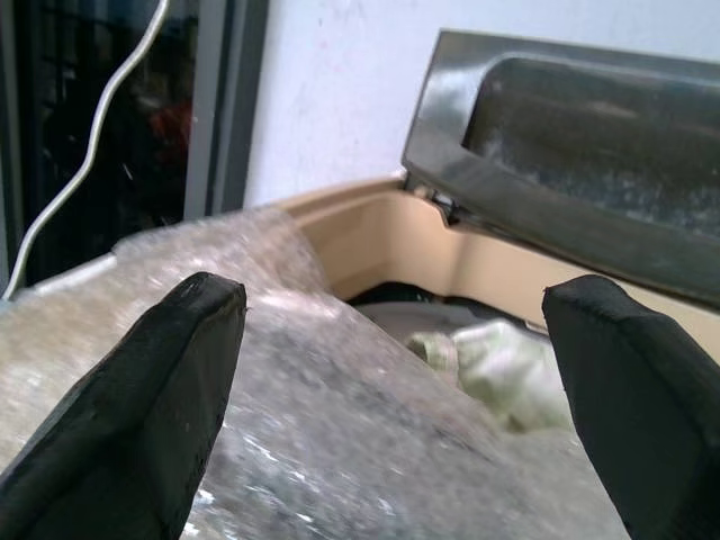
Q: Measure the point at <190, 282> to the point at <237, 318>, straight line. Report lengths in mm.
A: 13
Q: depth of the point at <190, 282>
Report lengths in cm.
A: 8.9
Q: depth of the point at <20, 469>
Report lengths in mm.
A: 53
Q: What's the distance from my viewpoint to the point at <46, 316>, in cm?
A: 18.7
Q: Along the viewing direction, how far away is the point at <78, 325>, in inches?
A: 7.0
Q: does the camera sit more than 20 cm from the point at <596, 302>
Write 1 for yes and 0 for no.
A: 0
